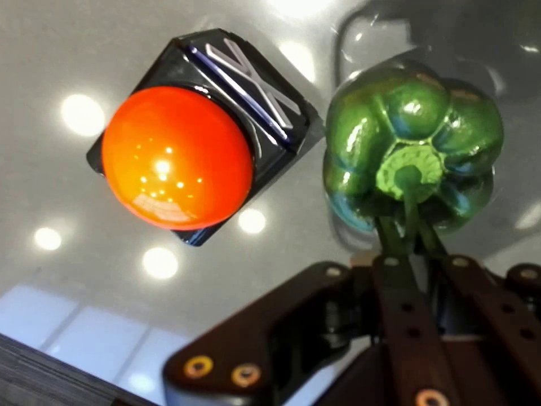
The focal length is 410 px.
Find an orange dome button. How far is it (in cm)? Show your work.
Location: (175, 150)
Edge pixels: (112, 118), (243, 202)
Apparent size = sqrt((243 - 112)^2 + (202 - 118)^2) = 156 px
True size ≈ 8.7 cm
Depth = focal length * true size / apparent size = 410 * 8.7 / 156 = 22.9 cm
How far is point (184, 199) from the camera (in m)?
0.240
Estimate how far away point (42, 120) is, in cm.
34.4
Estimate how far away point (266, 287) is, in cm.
40.2
